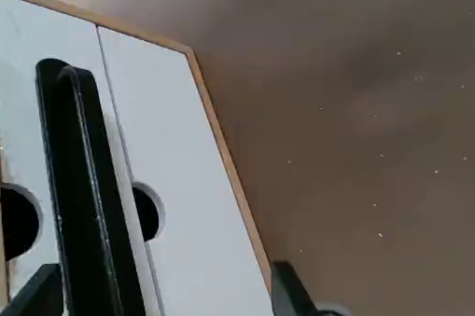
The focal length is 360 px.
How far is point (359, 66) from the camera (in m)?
0.26
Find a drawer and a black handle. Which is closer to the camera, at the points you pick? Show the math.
Drawer: at (160, 212), depth ≈ 24.9 cm
Black handle: at (86, 221), depth ≈ 19.2 cm
Comparison: 19.2 < 24.9
Answer: black handle
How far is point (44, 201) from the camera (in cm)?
20.0
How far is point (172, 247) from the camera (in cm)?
23.6
